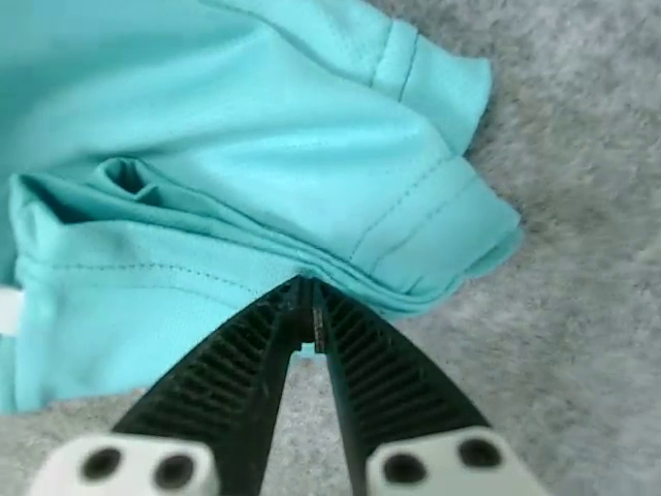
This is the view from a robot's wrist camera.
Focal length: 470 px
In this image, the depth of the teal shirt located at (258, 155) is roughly 128 millimeters.
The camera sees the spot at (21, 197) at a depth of 139 millimeters.
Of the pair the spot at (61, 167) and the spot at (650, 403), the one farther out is the spot at (650, 403).
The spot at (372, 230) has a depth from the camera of 135 millimeters.
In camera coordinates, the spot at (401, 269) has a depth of 137 millimeters.
